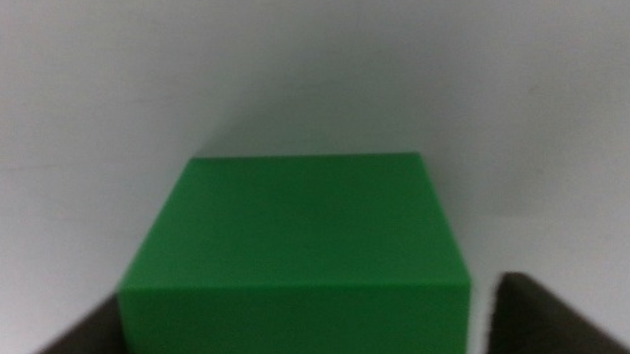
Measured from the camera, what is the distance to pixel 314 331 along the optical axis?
0.286ft

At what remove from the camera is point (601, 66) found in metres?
0.120

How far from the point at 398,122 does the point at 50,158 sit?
7.5 centimetres

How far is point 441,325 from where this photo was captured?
87 millimetres

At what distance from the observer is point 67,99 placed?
125 millimetres

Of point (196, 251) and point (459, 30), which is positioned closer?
point (196, 251)

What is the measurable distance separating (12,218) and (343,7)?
0.086 meters

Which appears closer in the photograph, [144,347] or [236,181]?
[144,347]

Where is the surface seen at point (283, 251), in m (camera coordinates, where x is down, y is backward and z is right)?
(0.011, -0.092, -0.005)

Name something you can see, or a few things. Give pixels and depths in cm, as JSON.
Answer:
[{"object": "green cube", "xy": [296, 269], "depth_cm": 8.7}]

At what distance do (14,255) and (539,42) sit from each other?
0.122 meters

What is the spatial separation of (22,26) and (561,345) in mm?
113

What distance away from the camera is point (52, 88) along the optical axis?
0.124 m

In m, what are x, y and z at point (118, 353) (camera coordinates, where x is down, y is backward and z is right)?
(0.026, -0.089, -0.029)

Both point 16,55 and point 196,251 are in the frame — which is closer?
point 196,251

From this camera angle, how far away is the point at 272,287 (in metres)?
0.084

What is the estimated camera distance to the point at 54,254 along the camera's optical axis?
0.449 ft

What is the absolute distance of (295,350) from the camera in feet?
0.290
